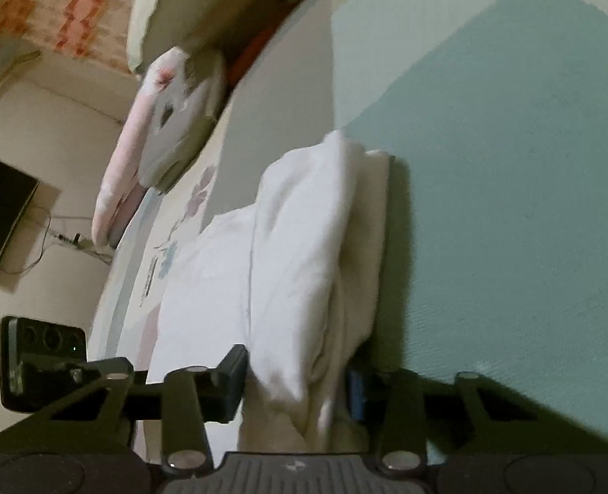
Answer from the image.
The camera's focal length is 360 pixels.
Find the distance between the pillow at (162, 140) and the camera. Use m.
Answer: 0.704 m.
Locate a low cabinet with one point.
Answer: Not in view.
